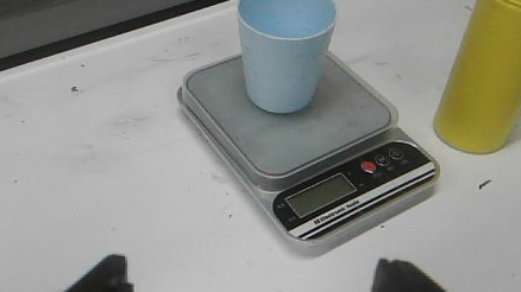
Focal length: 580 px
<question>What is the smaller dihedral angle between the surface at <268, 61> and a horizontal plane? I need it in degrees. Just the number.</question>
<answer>81</answer>
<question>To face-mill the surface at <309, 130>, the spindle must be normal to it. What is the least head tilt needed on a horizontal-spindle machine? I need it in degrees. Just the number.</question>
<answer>87</answer>
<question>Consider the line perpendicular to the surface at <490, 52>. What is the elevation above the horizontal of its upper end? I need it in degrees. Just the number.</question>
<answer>2</answer>
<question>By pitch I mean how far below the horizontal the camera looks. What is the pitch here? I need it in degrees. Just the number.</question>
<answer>45</answer>
